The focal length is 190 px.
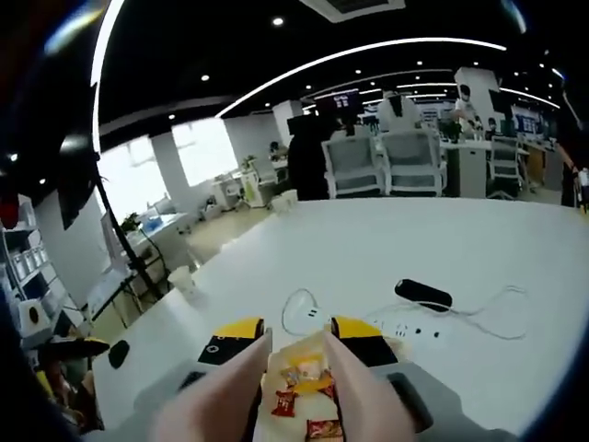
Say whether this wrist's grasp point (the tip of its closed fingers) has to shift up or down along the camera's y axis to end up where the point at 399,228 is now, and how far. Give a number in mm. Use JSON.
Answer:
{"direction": "up", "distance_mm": 54}

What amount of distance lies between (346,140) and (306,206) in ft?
3.23

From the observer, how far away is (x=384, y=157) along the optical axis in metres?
1.39

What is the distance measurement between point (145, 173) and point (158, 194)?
0.60m

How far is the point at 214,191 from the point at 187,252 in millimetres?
2684

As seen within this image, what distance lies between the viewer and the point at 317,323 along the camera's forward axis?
319 millimetres

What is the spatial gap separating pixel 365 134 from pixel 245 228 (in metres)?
2.27

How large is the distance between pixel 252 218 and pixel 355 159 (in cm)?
225.5

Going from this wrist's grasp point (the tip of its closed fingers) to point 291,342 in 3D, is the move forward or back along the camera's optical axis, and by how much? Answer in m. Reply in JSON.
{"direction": "forward", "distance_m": 0.169}

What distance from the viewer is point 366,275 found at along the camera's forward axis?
0.39 metres

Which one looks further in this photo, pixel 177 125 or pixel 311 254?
pixel 177 125

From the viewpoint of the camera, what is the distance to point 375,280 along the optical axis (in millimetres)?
371

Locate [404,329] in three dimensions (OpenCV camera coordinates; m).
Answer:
(0.172, 0.161, 0.247)

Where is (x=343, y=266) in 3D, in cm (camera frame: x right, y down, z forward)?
(11.0, 9.0, 44.6)

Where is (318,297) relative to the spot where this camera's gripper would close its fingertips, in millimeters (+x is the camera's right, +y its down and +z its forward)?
(33, 86, 249)

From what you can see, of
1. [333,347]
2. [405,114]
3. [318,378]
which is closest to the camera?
[333,347]

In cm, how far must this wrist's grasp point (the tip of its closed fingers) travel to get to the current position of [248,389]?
7.9

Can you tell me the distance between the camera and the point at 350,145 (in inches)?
60.56

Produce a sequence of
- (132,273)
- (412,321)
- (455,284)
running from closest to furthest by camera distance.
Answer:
(412,321) → (455,284) → (132,273)

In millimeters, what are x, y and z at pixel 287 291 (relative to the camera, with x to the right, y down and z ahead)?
(-22, 142, 423)

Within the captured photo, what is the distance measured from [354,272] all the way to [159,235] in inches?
76.16

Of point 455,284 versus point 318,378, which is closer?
point 318,378

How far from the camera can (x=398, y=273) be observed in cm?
36.3

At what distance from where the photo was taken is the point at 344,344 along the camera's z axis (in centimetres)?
7.6

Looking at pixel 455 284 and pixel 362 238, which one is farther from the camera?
pixel 362 238

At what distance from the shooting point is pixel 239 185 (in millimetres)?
4104

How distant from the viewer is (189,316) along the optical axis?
0.41 meters
